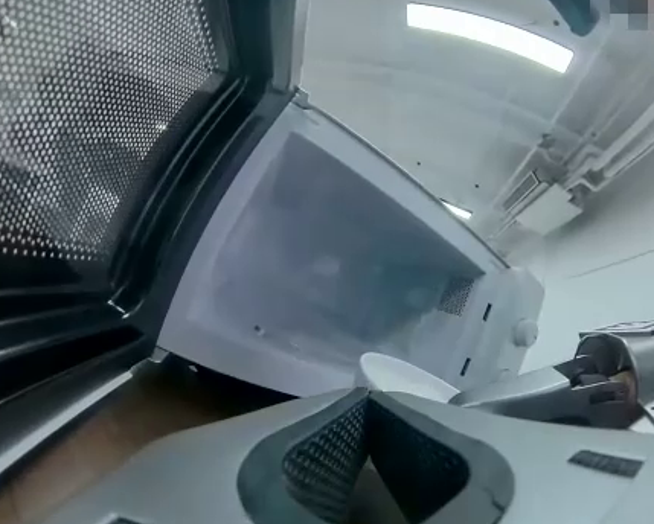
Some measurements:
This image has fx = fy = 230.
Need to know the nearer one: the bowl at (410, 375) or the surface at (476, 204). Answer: The bowl at (410, 375)
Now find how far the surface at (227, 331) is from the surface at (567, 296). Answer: Approx. 3.01 m
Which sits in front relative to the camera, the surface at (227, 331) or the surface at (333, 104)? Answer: The surface at (227, 331)
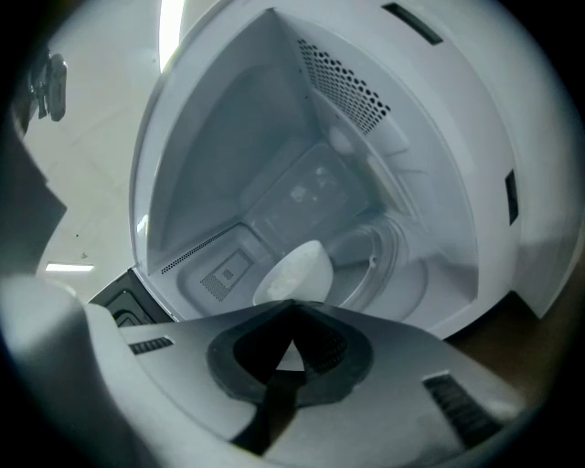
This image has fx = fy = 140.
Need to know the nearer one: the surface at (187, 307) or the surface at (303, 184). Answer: The surface at (187, 307)
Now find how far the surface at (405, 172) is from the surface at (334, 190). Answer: Approx. 0.23 m
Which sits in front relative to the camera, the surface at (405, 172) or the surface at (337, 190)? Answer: The surface at (405, 172)
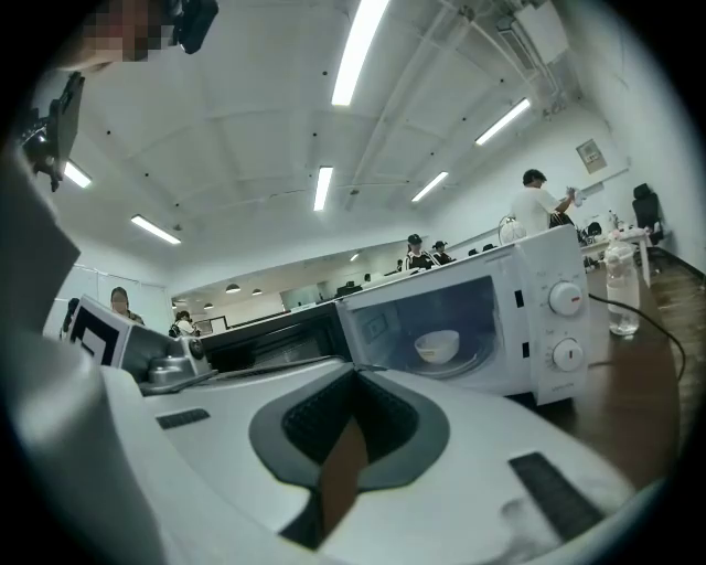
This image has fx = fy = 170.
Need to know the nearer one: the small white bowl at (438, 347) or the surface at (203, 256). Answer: The small white bowl at (438, 347)
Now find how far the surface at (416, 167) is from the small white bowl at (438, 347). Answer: Approx. 4.32 m
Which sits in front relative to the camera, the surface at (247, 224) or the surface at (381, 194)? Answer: The surface at (247, 224)
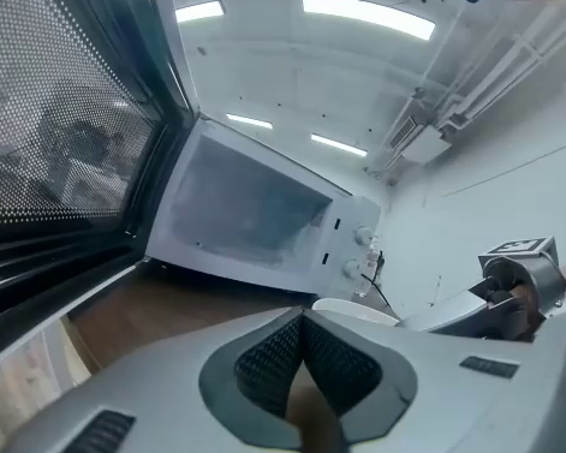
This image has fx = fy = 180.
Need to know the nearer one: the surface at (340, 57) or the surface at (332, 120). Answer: The surface at (340, 57)
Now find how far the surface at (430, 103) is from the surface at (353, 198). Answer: Approx. 2.98 m
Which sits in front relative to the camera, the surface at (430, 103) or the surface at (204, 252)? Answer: The surface at (204, 252)
